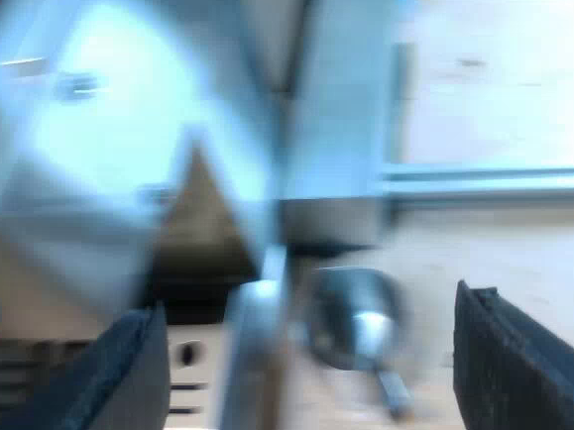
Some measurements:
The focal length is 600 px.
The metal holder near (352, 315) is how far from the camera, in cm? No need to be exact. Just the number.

38

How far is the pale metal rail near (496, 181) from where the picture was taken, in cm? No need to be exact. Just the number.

48

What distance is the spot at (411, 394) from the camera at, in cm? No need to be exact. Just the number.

44

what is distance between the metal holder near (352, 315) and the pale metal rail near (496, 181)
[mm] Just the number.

185

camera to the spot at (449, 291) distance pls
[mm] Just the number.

473

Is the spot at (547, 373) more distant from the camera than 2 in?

Yes

